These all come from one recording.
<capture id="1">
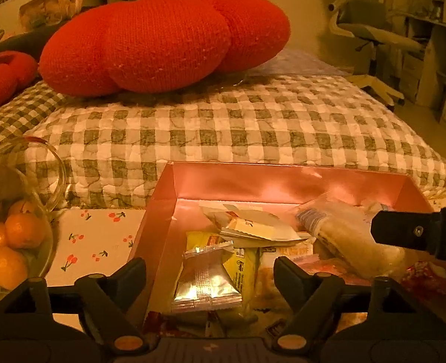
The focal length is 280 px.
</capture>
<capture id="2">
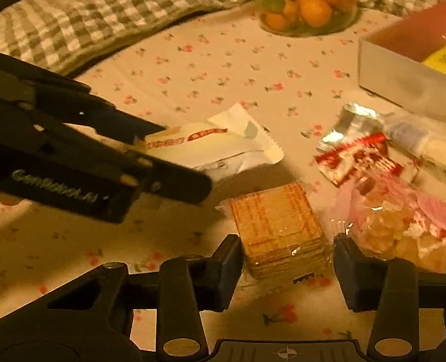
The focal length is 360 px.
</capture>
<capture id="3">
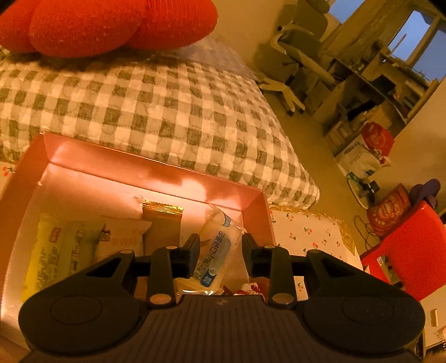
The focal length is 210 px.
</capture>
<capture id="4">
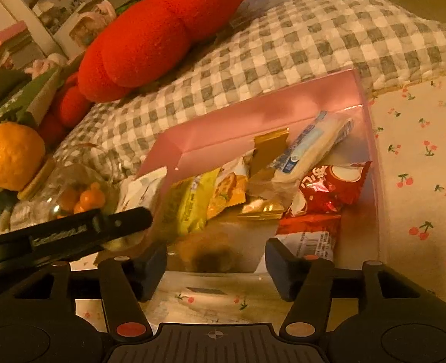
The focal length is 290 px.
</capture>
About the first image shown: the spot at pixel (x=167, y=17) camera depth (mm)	250
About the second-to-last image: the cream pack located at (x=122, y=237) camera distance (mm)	156
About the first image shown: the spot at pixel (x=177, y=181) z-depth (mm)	269
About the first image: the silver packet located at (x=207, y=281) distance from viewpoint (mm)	149
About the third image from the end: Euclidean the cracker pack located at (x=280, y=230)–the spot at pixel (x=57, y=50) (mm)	385
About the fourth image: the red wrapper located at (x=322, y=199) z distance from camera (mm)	200
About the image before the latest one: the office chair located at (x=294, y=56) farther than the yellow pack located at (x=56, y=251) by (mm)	1151
